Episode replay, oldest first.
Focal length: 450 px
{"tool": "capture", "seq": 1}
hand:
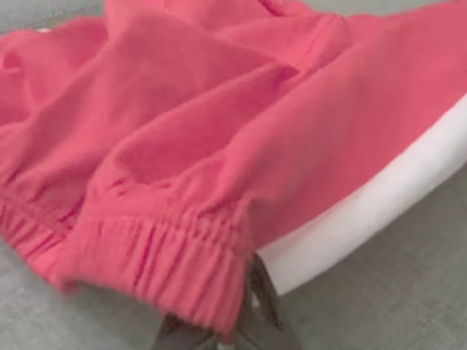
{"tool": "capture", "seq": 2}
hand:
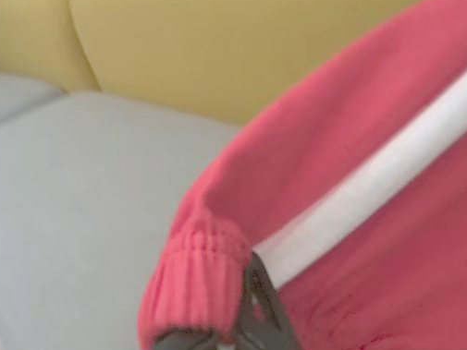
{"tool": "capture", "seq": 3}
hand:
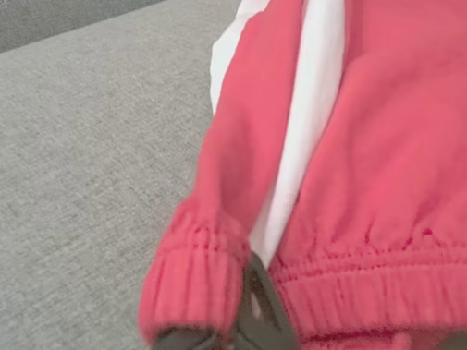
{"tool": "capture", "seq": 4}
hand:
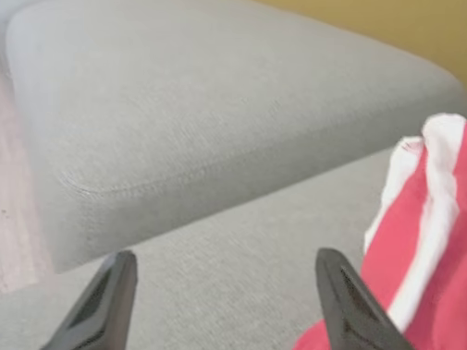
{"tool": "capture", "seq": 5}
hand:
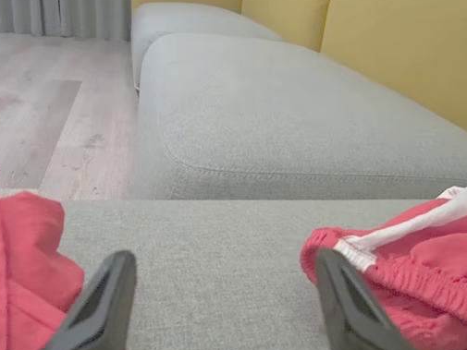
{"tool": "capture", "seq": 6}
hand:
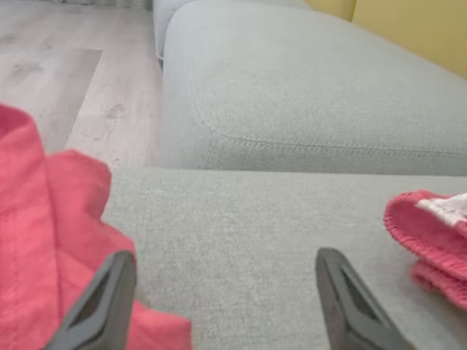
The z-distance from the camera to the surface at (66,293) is 12.6 cm.
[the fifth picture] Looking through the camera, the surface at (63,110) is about 174.7 cm away.
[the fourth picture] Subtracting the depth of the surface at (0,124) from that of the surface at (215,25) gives -66.0 cm.
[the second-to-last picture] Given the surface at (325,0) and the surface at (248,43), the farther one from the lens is the surface at (325,0).
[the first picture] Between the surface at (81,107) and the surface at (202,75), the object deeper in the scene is the surface at (202,75).
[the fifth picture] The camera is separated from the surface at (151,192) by 59.5 cm.
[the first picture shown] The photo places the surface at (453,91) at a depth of 17.9 cm.
